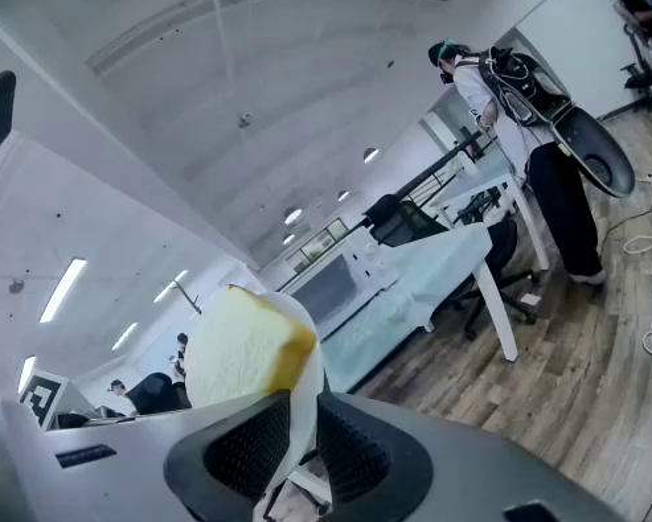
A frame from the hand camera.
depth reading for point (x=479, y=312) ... 114 cm
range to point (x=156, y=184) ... 115 cm
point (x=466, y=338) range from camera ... 109 cm
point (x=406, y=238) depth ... 143 cm
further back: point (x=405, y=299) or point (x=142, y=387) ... Point (x=142, y=387)
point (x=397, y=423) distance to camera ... 6 cm
